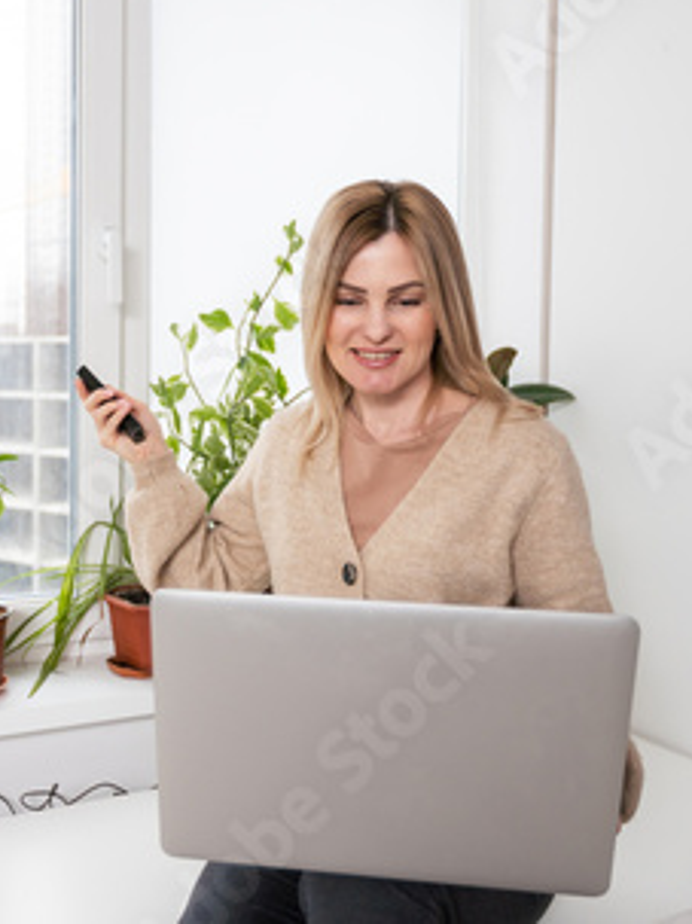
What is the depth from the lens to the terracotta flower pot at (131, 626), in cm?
176.9
